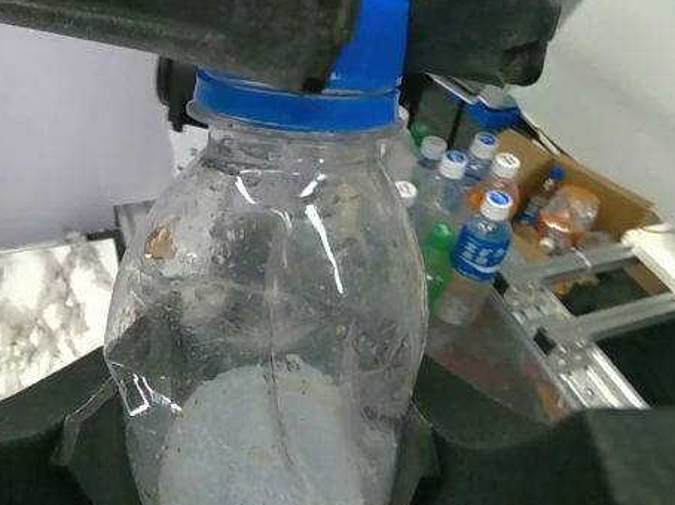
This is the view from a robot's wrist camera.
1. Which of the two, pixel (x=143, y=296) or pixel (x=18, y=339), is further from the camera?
pixel (x=18, y=339)
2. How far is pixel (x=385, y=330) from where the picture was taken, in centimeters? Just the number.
8.6
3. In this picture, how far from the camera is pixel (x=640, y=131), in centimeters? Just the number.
239.5
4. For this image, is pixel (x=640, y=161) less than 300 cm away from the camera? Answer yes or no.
Yes.
